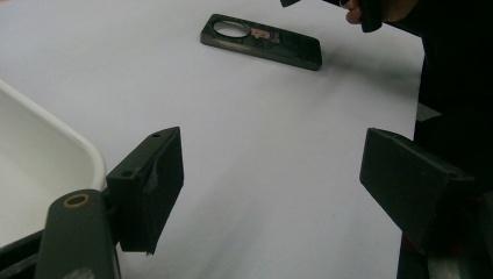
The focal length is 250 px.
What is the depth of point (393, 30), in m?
0.48
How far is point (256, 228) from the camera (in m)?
0.17
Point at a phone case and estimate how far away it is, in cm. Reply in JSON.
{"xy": [269, 43], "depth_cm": 33.8}
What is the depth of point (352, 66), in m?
0.36
